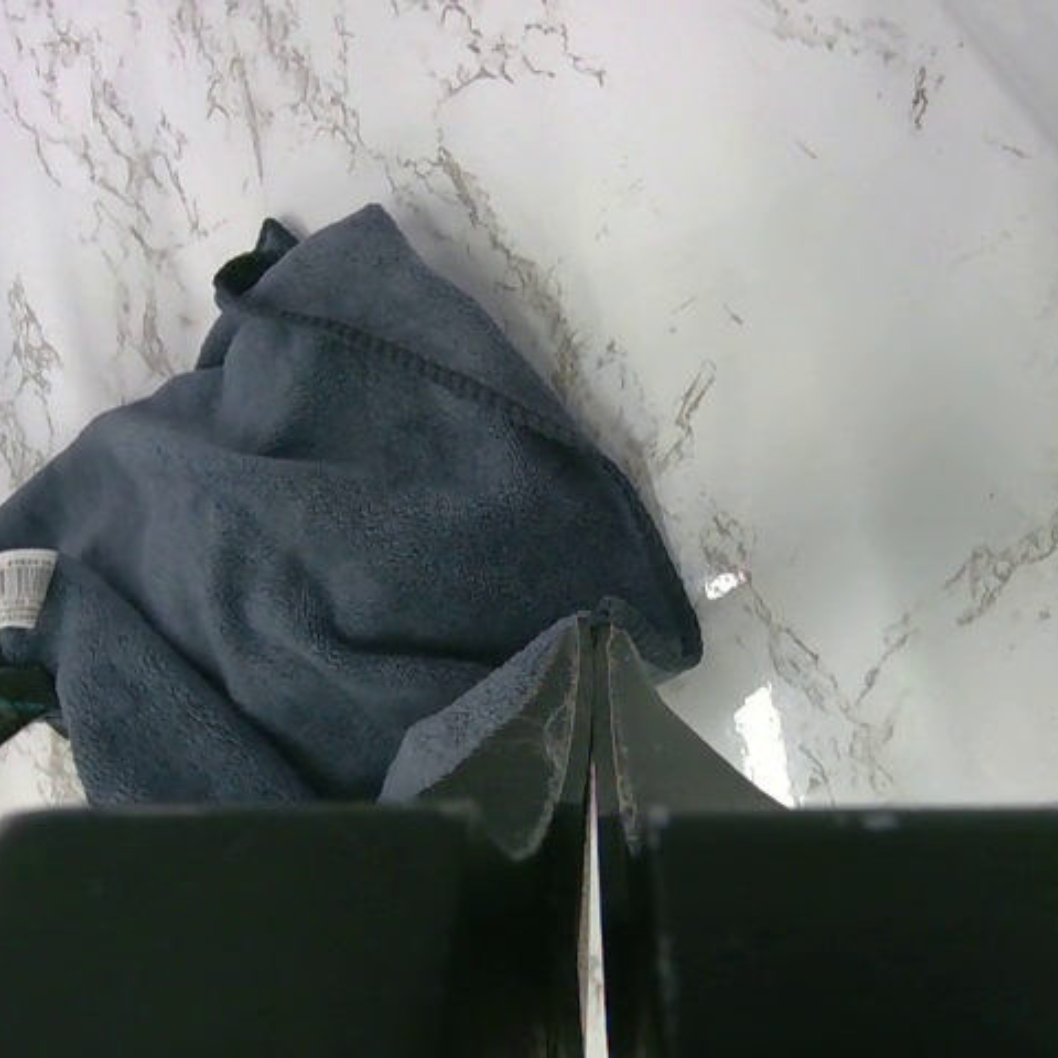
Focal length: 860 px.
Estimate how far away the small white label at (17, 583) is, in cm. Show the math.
True span: about 2.5 cm
Opposite edges: (17, 549), (17, 627)
Apparent span = 627 - 549 = 78 px
Distance from the camera = focal length * true span / apparent span = 860 * 2.5 / 78 = 27.6 cm
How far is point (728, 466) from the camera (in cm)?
22.3
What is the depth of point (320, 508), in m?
0.229
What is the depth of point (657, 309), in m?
0.229
